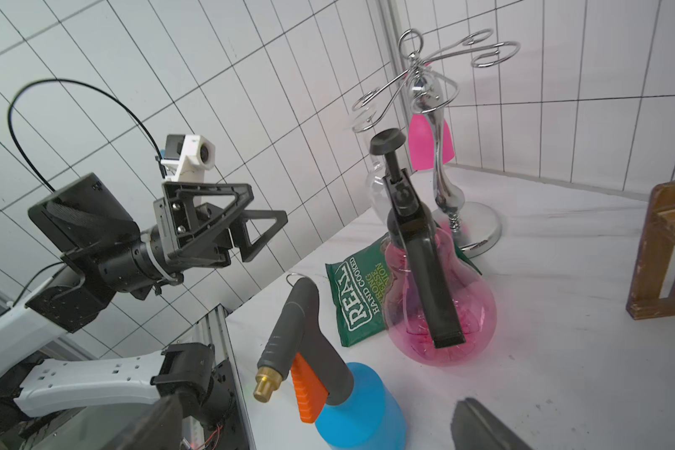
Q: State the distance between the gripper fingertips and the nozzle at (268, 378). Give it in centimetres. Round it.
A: 13 cm
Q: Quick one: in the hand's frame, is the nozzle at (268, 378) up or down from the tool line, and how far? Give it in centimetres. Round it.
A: 8 cm down
